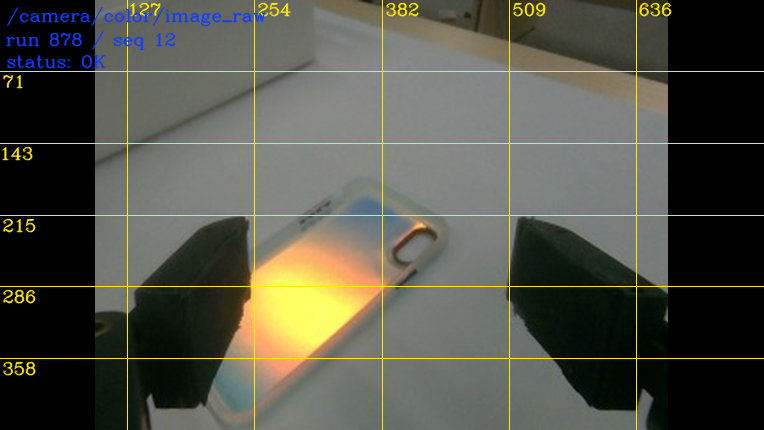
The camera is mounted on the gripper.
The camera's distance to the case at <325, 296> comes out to 20 cm.
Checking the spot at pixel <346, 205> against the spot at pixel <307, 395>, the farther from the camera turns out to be the spot at pixel <346, 205>.
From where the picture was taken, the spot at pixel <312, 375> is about 17 cm away.
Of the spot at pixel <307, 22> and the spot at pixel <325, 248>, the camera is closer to the spot at pixel <325, 248>.
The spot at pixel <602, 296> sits 7 cm from the camera.
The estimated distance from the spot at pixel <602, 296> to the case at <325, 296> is 15 cm.
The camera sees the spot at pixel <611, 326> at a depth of 7 cm.
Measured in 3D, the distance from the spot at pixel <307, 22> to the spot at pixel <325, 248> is 23 cm.
